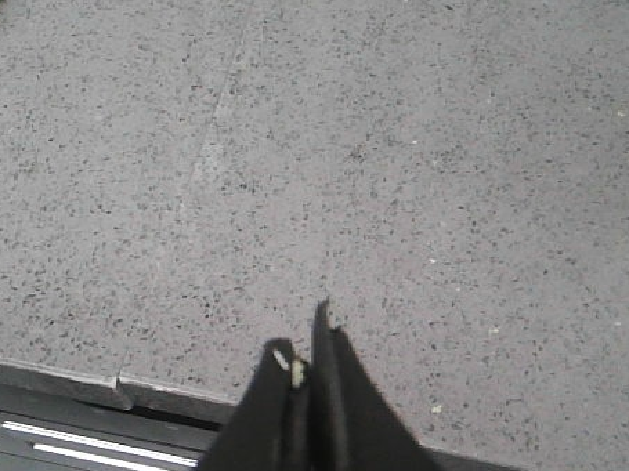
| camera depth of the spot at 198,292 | 32.5cm |
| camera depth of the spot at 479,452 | 29.5cm |
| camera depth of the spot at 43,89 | 38.4cm |
